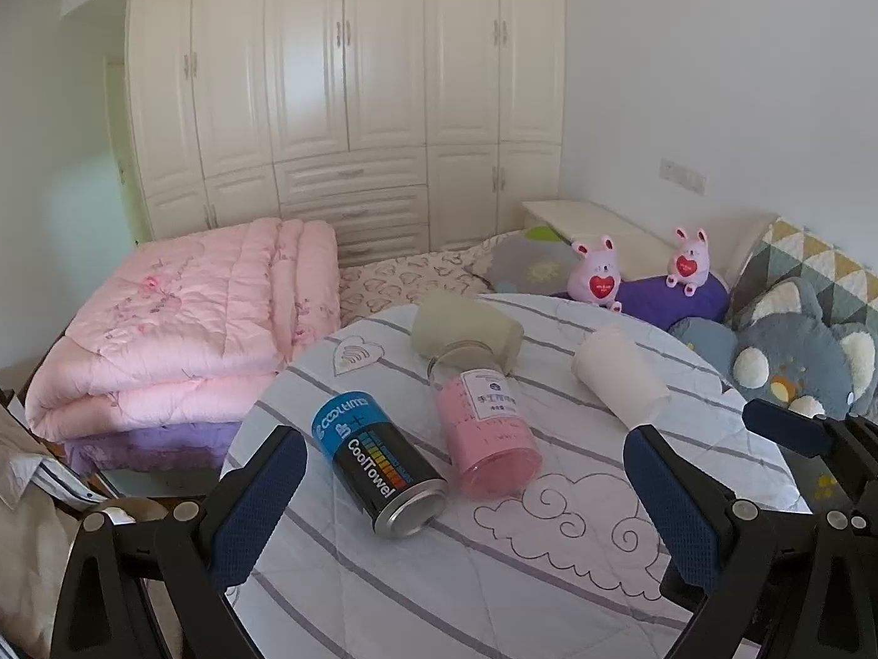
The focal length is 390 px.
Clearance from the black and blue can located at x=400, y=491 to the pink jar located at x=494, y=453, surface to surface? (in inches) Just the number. 0.5
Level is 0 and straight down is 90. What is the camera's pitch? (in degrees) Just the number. 35
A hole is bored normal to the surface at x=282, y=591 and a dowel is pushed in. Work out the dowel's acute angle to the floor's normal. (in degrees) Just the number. 0
